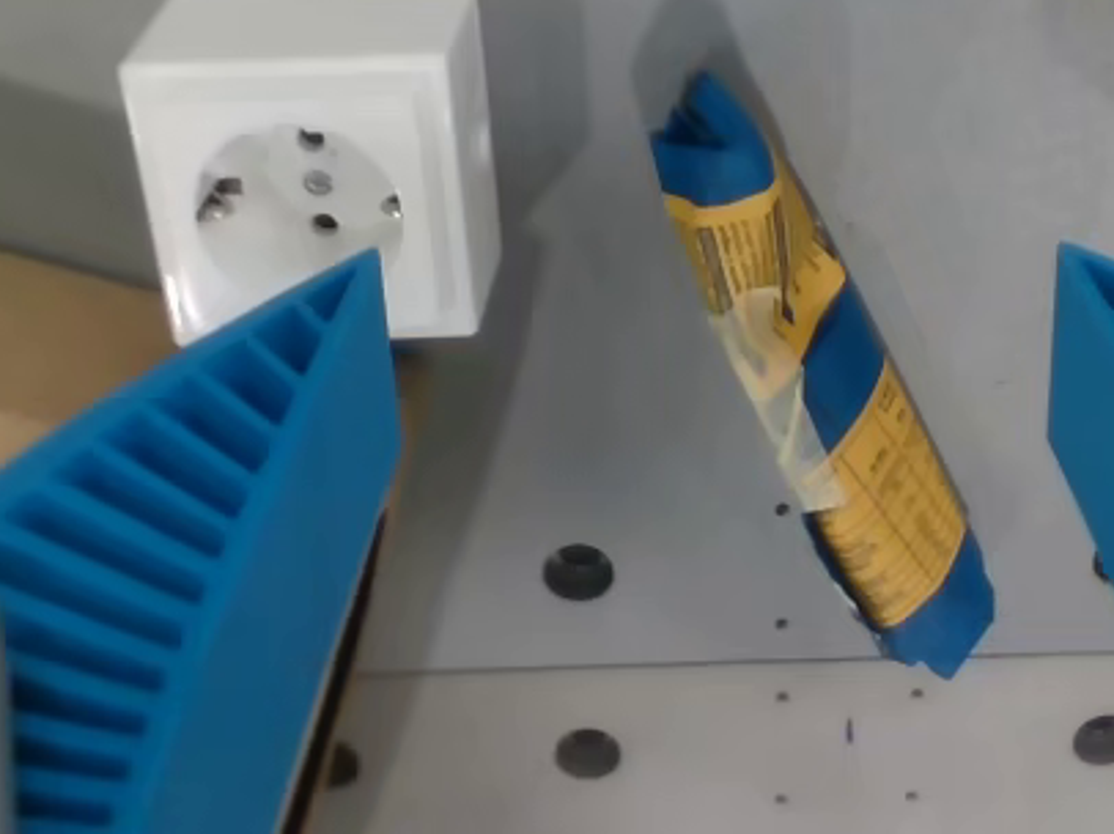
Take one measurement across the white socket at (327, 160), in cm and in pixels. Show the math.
Actual size ≈ 7.0 cm
Opposite edges: (138, 166), (491, 156)
Apparent size = sqrt((491 - 138)^2 + (166 - 156)^2) = 353 px
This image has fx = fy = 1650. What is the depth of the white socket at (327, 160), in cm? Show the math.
Distance = focal length * actual size / apparent size = 1650 * 7.0 / 353 = 32.7 cm
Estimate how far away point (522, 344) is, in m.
0.39
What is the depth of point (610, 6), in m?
0.35
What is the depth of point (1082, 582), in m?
0.42
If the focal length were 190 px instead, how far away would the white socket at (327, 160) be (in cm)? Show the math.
Distance = focal length * actual size / apparent size = 190 * 7.0 / 353 = 3.8 cm
